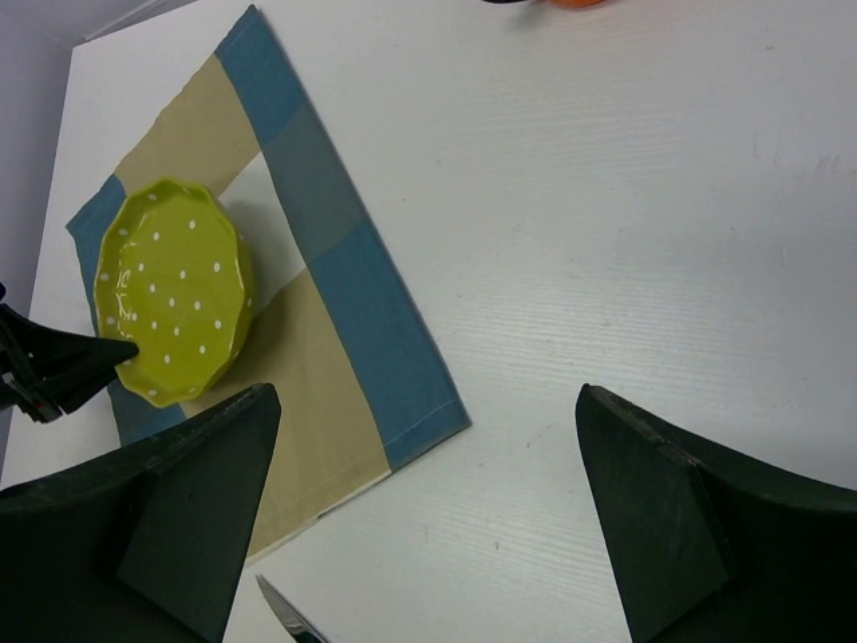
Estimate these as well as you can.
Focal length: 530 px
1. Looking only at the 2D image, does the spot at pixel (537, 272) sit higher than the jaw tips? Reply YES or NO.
YES.
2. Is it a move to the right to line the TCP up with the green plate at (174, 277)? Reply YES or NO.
NO
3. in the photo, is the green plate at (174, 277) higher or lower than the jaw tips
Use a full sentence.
In the photo, the green plate at (174, 277) appears higher than the jaw tips.
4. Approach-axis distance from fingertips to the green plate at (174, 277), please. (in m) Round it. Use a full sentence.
The remaining forward travel before the fingers are even with the green plate at (174, 277) is 0.25 m.
